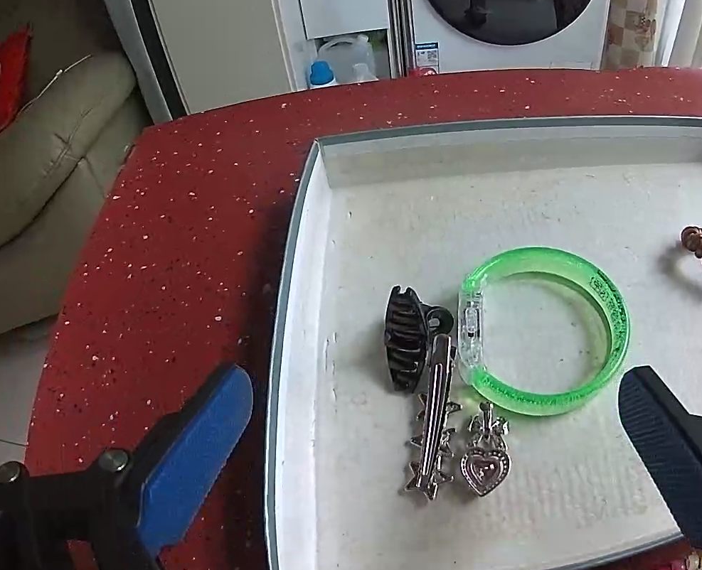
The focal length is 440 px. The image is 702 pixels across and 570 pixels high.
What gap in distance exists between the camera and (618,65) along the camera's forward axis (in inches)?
41.94

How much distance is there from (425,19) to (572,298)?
105.8cm

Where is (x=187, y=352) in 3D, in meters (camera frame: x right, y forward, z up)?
(-0.083, 0.210, -0.035)

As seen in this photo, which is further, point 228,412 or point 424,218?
point 424,218

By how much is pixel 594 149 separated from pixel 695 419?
0.199 metres

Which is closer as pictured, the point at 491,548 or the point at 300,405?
the point at 491,548

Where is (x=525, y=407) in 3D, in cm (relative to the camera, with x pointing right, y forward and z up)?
(6.2, 14.7, -4.6)

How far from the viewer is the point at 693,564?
3.87 inches

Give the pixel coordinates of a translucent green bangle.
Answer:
(545, 332)

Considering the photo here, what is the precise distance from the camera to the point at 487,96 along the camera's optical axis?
301mm

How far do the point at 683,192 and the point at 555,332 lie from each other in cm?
13.6

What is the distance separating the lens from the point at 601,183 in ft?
0.716

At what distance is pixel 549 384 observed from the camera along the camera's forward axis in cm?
15.9

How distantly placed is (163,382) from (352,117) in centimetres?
22.4

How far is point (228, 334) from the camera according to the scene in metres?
0.212

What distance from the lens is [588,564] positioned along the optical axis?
9.2 cm

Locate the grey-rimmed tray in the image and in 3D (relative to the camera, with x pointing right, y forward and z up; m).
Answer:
(286, 325), at (-0.025, 0.170, -0.016)

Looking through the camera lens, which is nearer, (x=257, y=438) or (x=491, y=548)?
(x=491, y=548)

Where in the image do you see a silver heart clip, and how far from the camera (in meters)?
[485,456], 0.146 meters

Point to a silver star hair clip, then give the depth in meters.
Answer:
[432, 431], 0.155 meters

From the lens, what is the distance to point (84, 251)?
0.904ft
